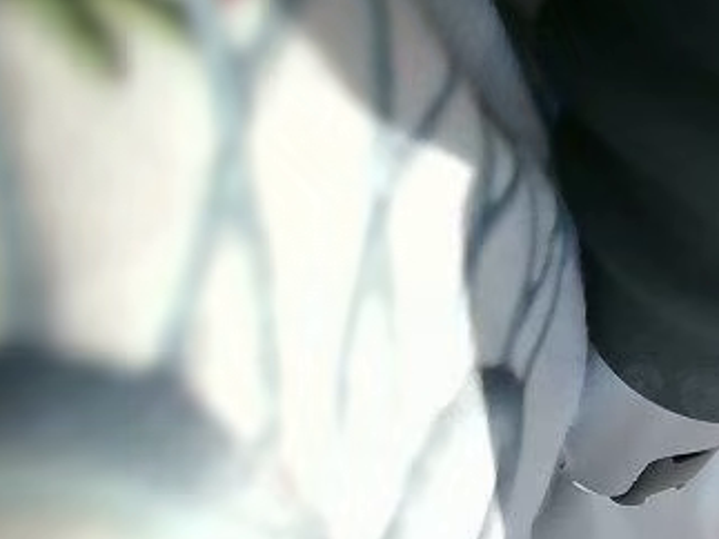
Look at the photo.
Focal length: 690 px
Query: Is the point at (x=205, y=234) less than 10 centimeters from the camera?
[1] No [2] Yes
Result: [2]
Query: does the camera sit more than 3.2 centimeters from the point at (x=223, y=453)
[1] Yes [2] No
Result: [1]
Query: What depth would a depth sensor at the camera report for the point at (x=319, y=141)?
[1] 4.6 centimeters [2] 8.3 centimeters [3] 1.4 centimeters [4] 2.5 centimeters
Result: [2]
Query: Depth of the point at (x=234, y=295) from the viewer?
[1] 22.9 centimeters [2] 4.4 centimeters [3] 7.6 centimeters [4] 13.2 centimeters
Result: [3]
Query: How far apart, point to point, are the point at (x=306, y=290) and the point at (x=688, y=21)?
[1] 8.3 centimeters [2] 14.0 centimeters [3] 2.9 centimeters [4] 5.0 centimeters
Result: [4]
Query: Estimate the distance between the camera and the point at (x=306, y=290).
[1] 8.3 centimeters [2] 16.4 centimeters [3] 64.3 centimeters [4] 32.5 centimeters
Result: [1]
